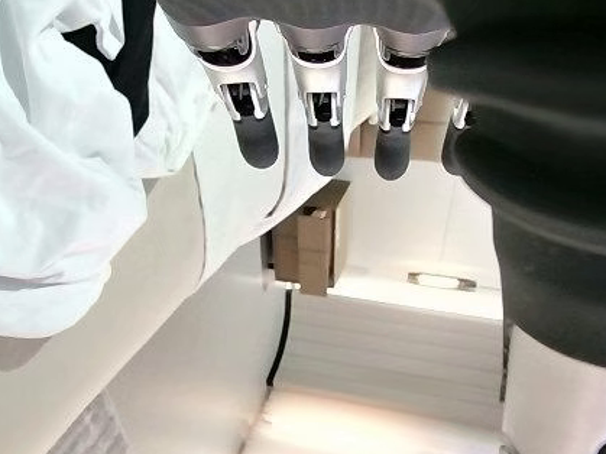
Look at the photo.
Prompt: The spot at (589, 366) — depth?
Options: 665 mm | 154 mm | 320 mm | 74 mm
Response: 74 mm

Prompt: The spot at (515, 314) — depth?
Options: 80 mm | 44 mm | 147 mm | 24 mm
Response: 80 mm

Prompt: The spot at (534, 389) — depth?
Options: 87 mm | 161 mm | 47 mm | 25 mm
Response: 87 mm

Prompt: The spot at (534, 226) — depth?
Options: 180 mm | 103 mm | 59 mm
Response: 59 mm

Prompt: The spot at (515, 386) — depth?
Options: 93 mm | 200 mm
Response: 93 mm

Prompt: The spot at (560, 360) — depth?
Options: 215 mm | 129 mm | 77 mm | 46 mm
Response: 77 mm

